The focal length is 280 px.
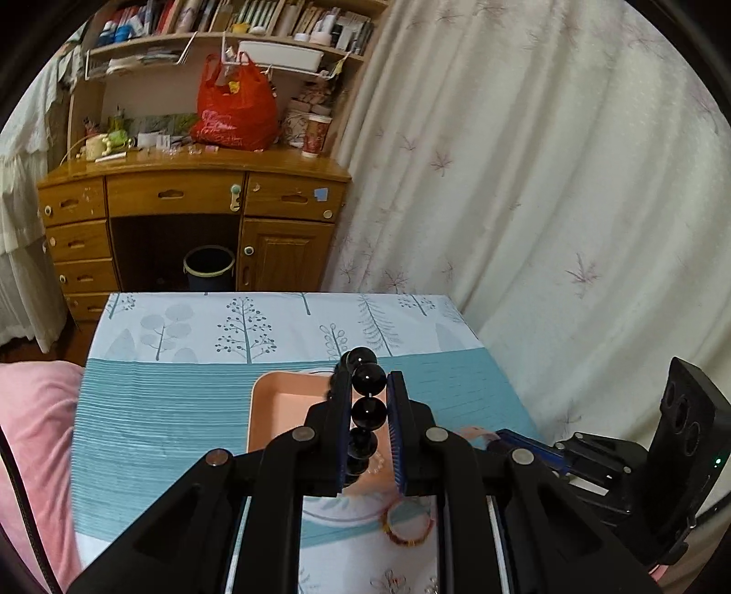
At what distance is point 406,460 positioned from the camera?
7.2 cm

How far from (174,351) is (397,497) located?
327 millimetres

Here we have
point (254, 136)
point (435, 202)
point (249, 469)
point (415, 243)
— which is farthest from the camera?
point (254, 136)

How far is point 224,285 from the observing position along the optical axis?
3.515 feet

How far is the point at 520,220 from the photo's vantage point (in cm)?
46.0

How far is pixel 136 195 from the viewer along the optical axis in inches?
23.94

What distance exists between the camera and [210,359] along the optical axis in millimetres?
319

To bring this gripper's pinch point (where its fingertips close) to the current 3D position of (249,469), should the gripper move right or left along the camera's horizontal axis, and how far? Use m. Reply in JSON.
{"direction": "left", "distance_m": 0.034}

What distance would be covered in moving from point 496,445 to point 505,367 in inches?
14.88

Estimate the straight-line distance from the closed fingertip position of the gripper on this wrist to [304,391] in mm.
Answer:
213

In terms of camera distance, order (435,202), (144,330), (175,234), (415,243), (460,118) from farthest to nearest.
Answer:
(175,234), (415,243), (435,202), (460,118), (144,330)

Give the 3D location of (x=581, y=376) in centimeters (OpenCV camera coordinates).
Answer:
(35.1, 10.8, 34.6)

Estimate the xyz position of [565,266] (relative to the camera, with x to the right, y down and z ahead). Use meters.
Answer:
(0.313, -0.067, 0.352)

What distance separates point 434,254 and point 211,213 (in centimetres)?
69.7

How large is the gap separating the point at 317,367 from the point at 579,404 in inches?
16.80

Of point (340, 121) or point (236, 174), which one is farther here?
point (340, 121)

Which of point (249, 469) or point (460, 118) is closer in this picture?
point (249, 469)

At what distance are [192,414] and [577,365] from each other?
1.788 feet

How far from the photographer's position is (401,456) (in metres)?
0.073

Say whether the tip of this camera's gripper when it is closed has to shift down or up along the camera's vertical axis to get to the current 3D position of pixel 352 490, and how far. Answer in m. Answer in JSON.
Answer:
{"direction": "down", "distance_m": 0.154}

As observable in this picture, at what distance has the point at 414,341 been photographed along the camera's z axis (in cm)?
46.7

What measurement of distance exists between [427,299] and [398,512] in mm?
423

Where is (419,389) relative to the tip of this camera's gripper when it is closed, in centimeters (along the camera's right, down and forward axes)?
(8.0, 8.0, 26.1)

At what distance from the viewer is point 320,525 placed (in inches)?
8.56

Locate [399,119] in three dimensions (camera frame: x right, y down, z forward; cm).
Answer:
(9.8, -53.7, 65.6)

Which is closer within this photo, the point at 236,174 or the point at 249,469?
the point at 249,469

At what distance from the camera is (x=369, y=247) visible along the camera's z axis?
841 millimetres
